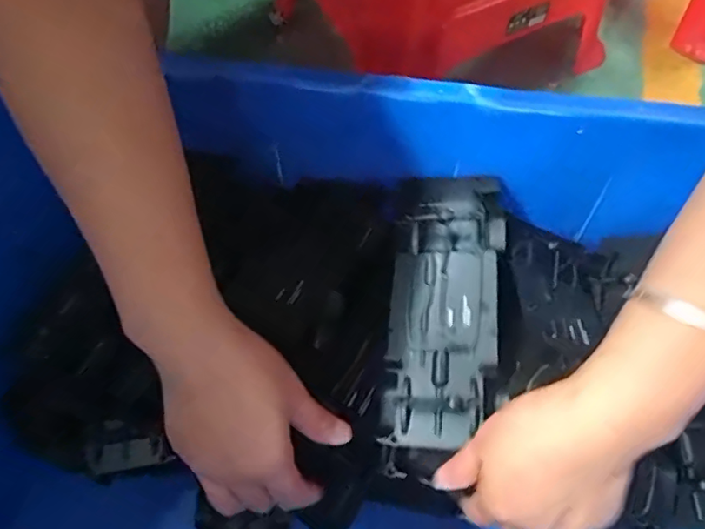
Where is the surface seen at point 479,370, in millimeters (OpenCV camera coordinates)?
(76, 63, 337)

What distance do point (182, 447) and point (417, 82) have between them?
10.49 inches

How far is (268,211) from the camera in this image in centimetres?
44.6

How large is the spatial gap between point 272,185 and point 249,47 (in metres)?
0.528

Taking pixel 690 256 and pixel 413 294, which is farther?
pixel 413 294

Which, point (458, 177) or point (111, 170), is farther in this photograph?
point (458, 177)

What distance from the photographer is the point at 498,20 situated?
65.9 centimetres

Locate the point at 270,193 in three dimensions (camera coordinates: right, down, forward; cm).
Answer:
(-6.5, -5.6, 44.8)

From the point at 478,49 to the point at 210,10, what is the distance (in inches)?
27.09

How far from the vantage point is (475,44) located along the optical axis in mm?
676

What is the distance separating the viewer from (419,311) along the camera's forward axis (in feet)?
1.204

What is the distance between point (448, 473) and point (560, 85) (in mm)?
669

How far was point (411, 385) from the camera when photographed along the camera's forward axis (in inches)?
13.54

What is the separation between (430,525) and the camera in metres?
0.493

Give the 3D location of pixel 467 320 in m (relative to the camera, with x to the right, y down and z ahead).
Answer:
(0.073, 0.036, 0.359)

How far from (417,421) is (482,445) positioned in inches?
2.04

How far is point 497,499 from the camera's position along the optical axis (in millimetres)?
287

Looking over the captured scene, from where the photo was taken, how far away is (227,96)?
0.417 meters

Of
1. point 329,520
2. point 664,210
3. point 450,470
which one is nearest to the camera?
point 450,470

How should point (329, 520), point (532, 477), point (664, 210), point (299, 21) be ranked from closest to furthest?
point (532, 477) < point (329, 520) < point (664, 210) < point (299, 21)

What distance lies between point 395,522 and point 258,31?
732 mm

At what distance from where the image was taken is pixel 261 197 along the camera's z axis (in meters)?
0.447

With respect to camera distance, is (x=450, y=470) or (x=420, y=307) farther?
(x=420, y=307)
